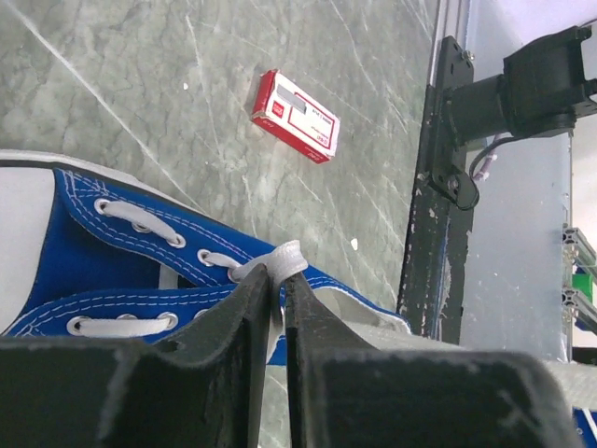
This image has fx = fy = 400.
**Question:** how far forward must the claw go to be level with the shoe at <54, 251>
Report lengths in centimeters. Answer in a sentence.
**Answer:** The shoe at <54, 251> lies ahead of the gripper tips, along the gripper axis, by 0.8 centimeters.

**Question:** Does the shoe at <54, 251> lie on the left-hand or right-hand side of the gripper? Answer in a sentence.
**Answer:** To bring the tool in line with the shoe at <54, 251>, nudge it left.

